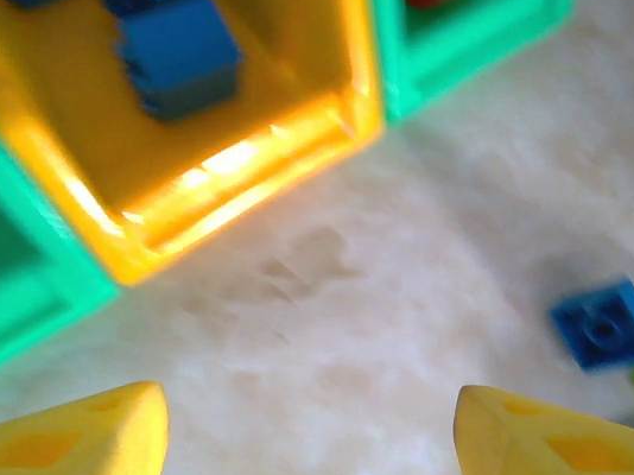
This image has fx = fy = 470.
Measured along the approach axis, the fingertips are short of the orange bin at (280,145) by 10.1 cm.
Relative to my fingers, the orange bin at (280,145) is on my left.
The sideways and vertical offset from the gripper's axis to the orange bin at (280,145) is 1.2 cm left and 2.7 cm up.
